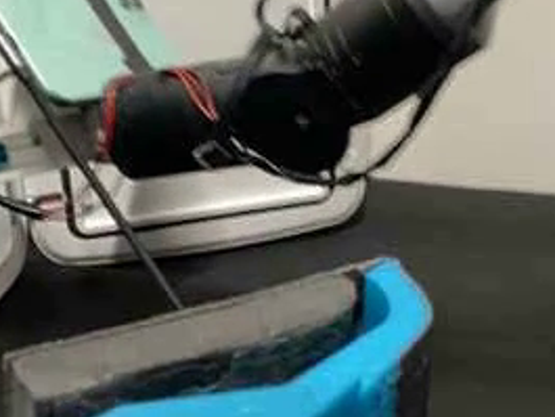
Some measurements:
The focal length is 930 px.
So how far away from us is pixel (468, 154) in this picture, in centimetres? Approx. 80.9 centimetres.
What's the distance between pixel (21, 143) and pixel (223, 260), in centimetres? Approx. 21.0 centimetres.
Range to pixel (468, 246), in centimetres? Approx. 69.6 centimetres.
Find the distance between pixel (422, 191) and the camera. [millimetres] Approx. 811 millimetres.
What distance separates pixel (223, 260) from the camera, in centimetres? Approx. 69.4 centimetres.
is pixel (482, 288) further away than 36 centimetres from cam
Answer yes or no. Yes.
